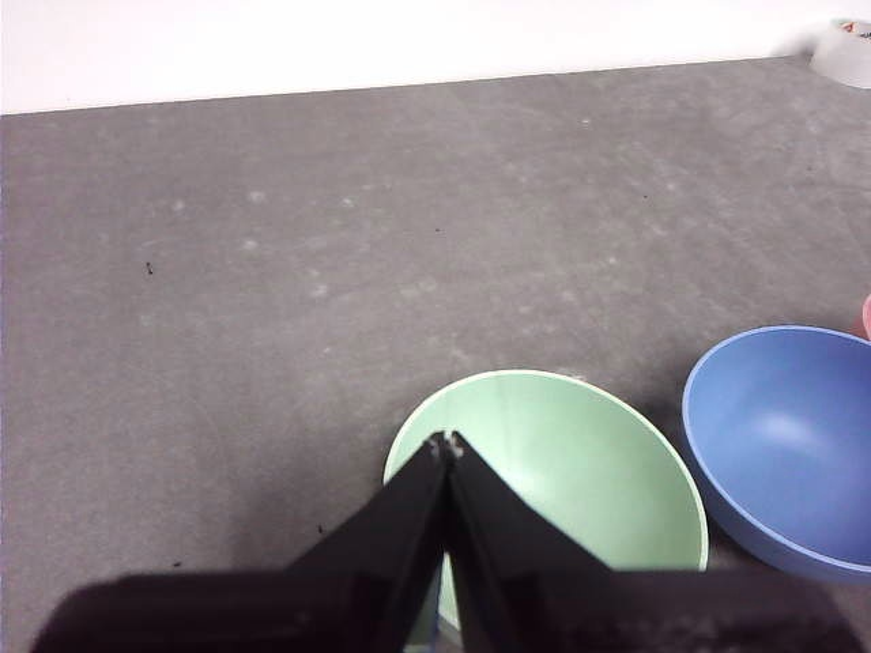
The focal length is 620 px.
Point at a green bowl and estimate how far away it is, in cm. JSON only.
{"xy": [581, 456], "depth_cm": 35.4}
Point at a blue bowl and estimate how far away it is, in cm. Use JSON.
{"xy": [779, 395], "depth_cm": 41.4}
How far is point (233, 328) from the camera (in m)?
0.46
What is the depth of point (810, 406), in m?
0.41
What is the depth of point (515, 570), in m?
0.08
